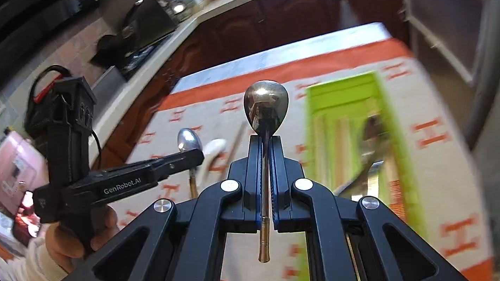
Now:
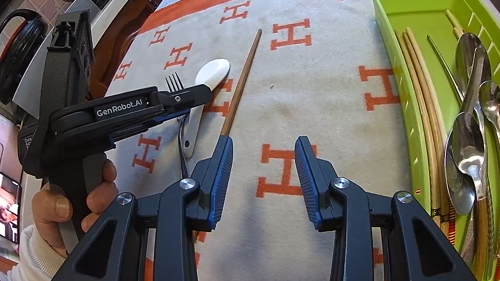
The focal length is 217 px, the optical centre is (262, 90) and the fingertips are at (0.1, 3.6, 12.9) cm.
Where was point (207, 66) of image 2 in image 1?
[211, 143]
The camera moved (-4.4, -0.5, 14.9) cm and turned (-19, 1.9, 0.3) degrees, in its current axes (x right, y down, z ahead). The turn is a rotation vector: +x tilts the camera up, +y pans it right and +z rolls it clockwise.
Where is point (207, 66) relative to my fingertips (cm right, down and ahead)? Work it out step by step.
Same point in image 1: (211, 143)
Lens distortion: small
Without the rotation = (211, 143) rotated by (19, -1.9, -0.3) degrees = (205, 70)
Disparity in y = 70 - 66 = 4 px, too small to triangulate
Depth by eye ~ 24.9 cm
Right of the camera ~ -6.5 cm
Down from the camera ~ -2.8 cm
From the fingertips = (right, down, depth) - fingertips = (-6.5, -2.8, 24.9) - (0.1, 3.6, 12.9) = (-6.6, -6.4, 12.0) cm
Between the fingers? no
